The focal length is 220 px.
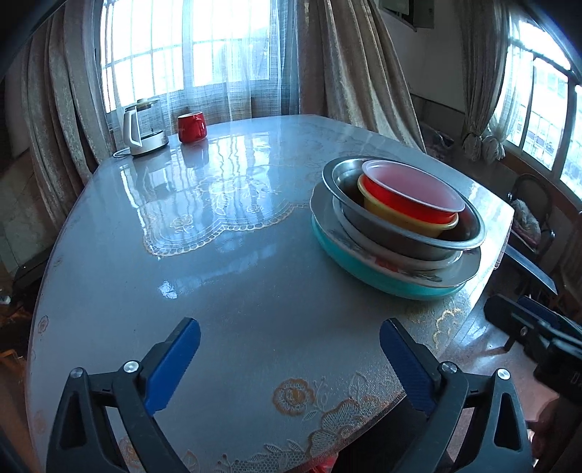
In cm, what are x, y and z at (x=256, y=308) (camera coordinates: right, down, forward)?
(-2.6, 4.4, 17.5)

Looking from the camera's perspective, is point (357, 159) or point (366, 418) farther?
point (357, 159)

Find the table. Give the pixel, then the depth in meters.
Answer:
[226,291], 0.186 meters

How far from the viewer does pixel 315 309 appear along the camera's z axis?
17.5 cm

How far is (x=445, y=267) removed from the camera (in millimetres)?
161

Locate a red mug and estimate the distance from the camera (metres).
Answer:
[192, 126], 0.524 metres

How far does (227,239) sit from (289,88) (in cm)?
120.0

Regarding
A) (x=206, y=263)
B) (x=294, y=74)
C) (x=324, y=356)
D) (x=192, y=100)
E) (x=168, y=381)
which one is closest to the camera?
(x=168, y=381)

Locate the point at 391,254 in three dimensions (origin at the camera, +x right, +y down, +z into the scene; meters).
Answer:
(0.082, 0.000, 0.166)

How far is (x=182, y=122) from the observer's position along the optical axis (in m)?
0.514

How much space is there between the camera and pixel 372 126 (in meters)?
1.036

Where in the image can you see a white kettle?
(140, 127)

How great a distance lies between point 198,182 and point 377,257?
311 mm

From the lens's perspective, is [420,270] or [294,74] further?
[294,74]

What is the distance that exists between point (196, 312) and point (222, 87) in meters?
1.142

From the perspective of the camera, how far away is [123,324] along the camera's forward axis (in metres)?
0.151

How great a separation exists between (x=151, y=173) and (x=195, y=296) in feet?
1.249

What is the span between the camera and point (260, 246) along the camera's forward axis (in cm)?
22.9

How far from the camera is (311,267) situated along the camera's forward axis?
0.208 meters

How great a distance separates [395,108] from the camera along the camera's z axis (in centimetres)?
112.6
